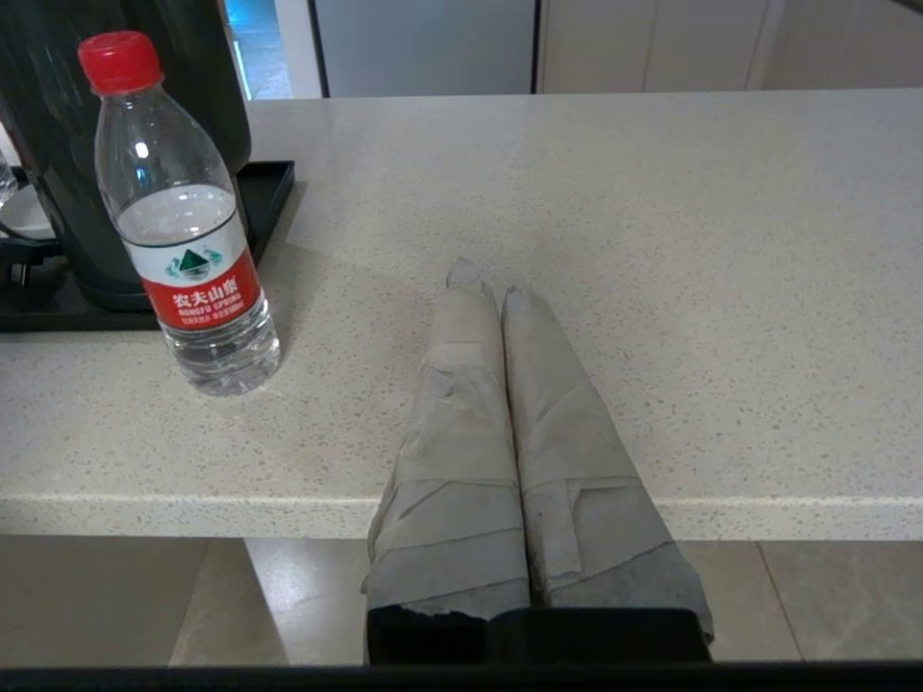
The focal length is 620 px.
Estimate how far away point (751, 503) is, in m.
0.318
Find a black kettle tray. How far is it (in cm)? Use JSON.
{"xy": [42, 306], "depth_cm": 46.2}
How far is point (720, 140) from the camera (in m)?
0.635
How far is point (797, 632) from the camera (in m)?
1.103
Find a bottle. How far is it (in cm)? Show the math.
Position in the image: (162, 174)
Endpoints: (121, 236), (232, 185)
Span in the image = √((232 - 121)² + (236 - 185)²) = 122 px
Physical span ≈ 6.1 cm
Distance from the camera = focal length · physical span / span in the image = 620 · 6.1 / 122 = 31.0 cm
